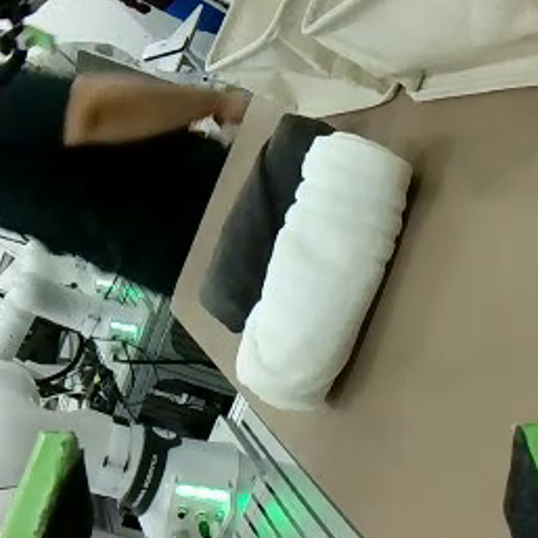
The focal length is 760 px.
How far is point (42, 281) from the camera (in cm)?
207.6
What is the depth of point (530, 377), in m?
0.39
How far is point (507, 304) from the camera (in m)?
0.43
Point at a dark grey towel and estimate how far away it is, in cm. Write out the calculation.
Pixel: (233, 285)
Edge pixels: (217, 318), (304, 118)
Size in pixels = sqrt((304 - 217)^2 + (318 - 118)^2) = 218 px
True size ≈ 21.0 cm
Distance = focal length * true size / size in pixels = 760 * 21.0 / 218 = 73.2 cm
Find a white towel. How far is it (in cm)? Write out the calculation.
Pixel: (344, 218)
Edge pixels: (277, 404), (371, 142)
Size in pixels = sqrt((371 - 277)^2 + (404 - 142)^2) = 278 px
True size ≈ 20.6 cm
Distance = focal length * true size / size in pixels = 760 * 20.6 / 278 = 56.3 cm
